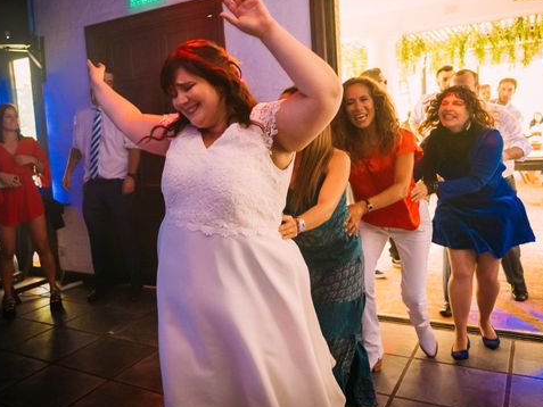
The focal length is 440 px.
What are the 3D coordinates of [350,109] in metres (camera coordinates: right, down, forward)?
(0.45, -0.54, 2.48)

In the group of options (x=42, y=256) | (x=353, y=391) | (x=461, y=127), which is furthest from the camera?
(x=42, y=256)

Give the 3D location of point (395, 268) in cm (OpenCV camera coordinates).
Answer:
(124, 65, 445)

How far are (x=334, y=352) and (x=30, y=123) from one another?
4251mm

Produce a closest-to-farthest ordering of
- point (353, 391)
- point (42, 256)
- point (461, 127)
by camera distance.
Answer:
point (353, 391)
point (461, 127)
point (42, 256)

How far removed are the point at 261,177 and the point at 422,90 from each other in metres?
8.74

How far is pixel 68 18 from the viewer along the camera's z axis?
429 cm

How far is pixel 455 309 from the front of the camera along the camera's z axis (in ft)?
8.96

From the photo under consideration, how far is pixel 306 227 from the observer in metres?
1.83

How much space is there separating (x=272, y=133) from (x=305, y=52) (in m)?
0.30

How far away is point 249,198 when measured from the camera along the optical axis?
1.36 metres

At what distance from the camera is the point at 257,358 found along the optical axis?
4.41ft

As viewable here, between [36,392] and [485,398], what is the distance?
2432 millimetres

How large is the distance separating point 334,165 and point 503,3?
648cm

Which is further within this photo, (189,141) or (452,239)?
(452,239)

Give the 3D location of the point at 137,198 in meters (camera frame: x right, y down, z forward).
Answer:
(-1.23, -0.05, 4.07)

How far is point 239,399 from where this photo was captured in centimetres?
139

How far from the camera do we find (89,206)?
4.01 meters

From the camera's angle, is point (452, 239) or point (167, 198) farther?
point (452, 239)

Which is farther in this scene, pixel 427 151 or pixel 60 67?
pixel 60 67

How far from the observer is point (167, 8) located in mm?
3627

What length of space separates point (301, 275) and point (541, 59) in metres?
10.2

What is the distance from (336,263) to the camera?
203 cm
